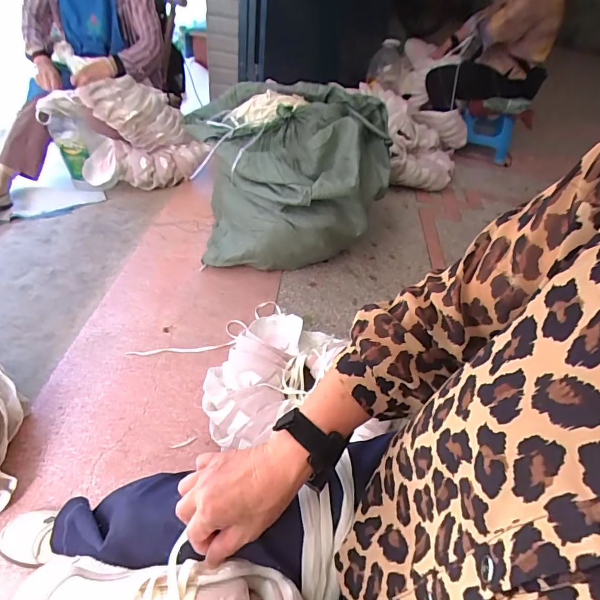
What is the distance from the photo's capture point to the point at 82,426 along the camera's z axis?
2.969 ft

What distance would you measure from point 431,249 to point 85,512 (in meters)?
1.520

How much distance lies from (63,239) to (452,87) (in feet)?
6.929

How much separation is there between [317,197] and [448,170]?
1.171m

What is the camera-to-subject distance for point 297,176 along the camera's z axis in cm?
116.9

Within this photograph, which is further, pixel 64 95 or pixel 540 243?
pixel 64 95

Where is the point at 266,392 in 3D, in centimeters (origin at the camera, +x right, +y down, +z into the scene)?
(-7.2, 19.8, 86.3)

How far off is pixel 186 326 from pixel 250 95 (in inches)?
31.10

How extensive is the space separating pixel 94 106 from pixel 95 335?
837 millimetres

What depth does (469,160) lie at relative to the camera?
7.591ft

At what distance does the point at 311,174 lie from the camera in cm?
126.9

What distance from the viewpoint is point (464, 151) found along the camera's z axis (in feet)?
7.543

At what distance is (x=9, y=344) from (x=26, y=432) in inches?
12.67

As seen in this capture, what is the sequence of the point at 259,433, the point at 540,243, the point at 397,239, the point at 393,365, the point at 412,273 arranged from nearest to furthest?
the point at 540,243
the point at 393,365
the point at 259,433
the point at 412,273
the point at 397,239

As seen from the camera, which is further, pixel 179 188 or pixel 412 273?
pixel 179 188

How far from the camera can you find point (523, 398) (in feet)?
0.666

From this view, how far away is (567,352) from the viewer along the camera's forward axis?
19.3 centimetres

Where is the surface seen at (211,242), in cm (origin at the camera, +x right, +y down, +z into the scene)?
(-29.9, -19.3, 135.8)

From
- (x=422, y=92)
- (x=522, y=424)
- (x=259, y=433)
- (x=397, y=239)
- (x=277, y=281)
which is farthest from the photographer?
(x=422, y=92)

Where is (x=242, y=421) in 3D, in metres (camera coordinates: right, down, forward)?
(-0.117, 0.246, 0.817)

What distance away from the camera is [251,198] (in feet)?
4.081

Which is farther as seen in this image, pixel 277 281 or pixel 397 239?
pixel 397 239

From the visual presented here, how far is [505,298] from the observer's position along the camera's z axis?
0.286 meters
